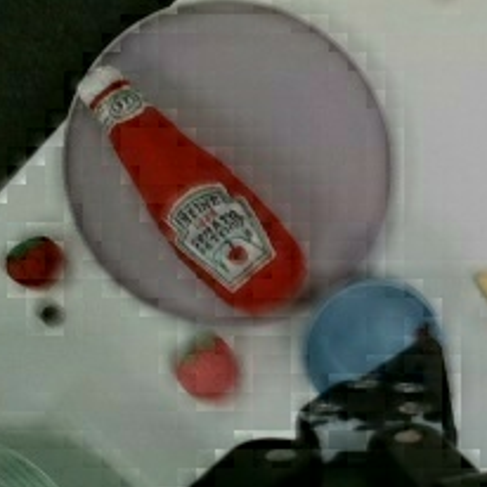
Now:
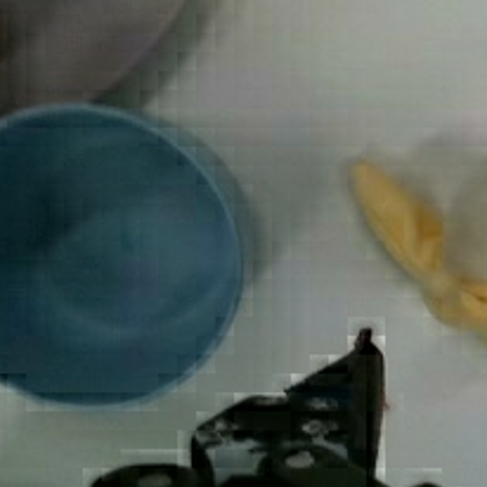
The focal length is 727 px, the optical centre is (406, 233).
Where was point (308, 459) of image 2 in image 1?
on the gripper
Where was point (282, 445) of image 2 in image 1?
on the gripper
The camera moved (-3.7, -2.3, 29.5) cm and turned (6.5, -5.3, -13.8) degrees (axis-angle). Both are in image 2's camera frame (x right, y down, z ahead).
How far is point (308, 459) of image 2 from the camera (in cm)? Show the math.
Match in image 1: it moves with the camera, so can't triangulate
Depth ≈ 10.1 cm
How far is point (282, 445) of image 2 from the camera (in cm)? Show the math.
Match in image 1: it moves with the camera, so can't triangulate
Depth ≈ 10.7 cm
